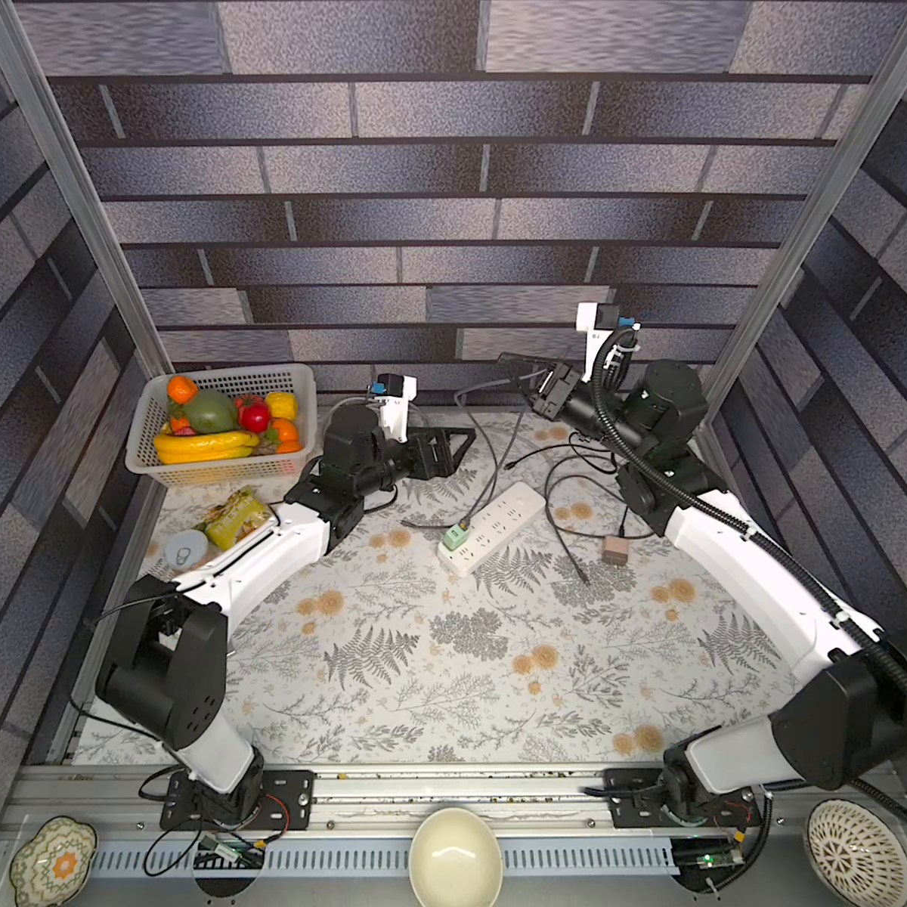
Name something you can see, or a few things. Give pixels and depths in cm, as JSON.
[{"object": "green charger plug", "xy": [453, 537], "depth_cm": 94.1}, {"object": "orange plastic tangerine", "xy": [181, 389], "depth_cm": 110.9}, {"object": "pink charger plug", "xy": [615, 549], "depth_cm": 98.7}, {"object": "yellow plastic banana", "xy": [172, 447], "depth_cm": 103.8}, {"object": "green plastic mango", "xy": [209, 410], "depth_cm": 109.7}, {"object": "pull-tab food can", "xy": [185, 549], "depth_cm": 94.0}]
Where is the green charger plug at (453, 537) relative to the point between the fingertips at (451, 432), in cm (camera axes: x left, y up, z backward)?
-1.2, -17.4, -12.3
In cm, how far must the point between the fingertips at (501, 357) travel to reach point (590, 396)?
12.0
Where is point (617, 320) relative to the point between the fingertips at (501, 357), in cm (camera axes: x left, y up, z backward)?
-12.1, 3.0, 5.9
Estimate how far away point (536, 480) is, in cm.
111.3
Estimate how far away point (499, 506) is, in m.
1.04
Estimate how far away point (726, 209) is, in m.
0.93
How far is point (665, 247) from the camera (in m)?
0.99
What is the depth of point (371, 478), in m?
0.71
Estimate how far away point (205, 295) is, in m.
1.05
